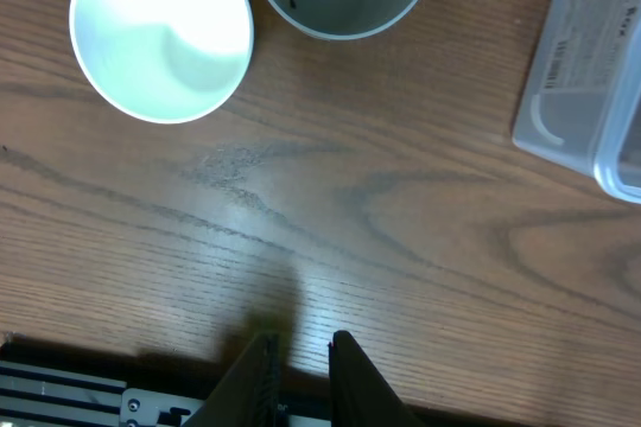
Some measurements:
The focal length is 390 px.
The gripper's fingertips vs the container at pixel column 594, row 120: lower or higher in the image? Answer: lower
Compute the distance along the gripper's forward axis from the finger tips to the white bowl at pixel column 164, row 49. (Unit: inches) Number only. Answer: 7.0
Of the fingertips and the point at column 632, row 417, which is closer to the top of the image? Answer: the fingertips
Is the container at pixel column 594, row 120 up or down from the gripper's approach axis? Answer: up
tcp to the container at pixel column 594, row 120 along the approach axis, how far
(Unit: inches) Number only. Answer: 4.3
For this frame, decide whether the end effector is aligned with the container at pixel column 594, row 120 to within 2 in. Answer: no
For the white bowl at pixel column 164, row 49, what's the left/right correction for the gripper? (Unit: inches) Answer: left by 3.1
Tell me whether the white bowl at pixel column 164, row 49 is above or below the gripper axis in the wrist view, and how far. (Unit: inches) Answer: up by 2.4
